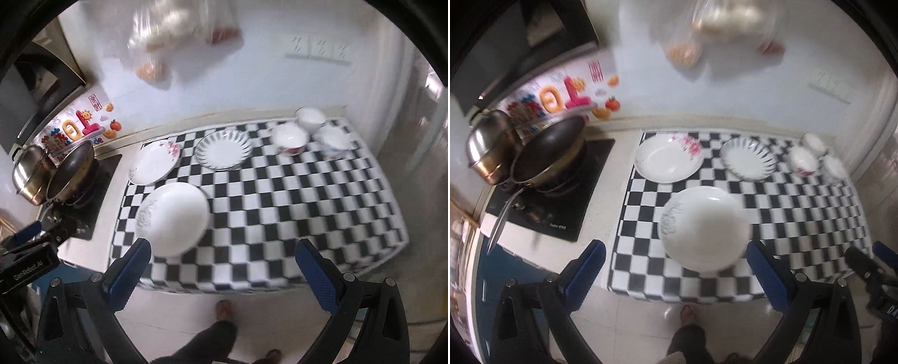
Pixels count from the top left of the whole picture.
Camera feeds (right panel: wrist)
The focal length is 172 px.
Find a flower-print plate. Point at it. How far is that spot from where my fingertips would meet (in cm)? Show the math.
Where the fingertips would meet: at (674, 235), depth ≈ 13.1 cm
Flower-print plate: at (668, 160), depth ≈ 52.1 cm
Forward = object depth − fingertip depth = 52.1 − 13.1 = 39.0 cm
Right of the fingertips ≈ -2.0 cm
Down from the fingertips ≈ -13.0 cm
Distance = √(forward² + right² + down²) = √(39.0² + (-2.0)² + (-13.0)²) = 41.2 cm
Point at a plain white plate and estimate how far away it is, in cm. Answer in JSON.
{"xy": [704, 228], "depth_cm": 38.8}
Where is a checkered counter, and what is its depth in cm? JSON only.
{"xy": [814, 213], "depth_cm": 38.1}
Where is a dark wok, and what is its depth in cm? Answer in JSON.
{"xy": [548, 151], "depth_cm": 47.7}
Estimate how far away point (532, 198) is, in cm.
46.5
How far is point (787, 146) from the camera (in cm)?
53.9
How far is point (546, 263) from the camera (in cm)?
34.2
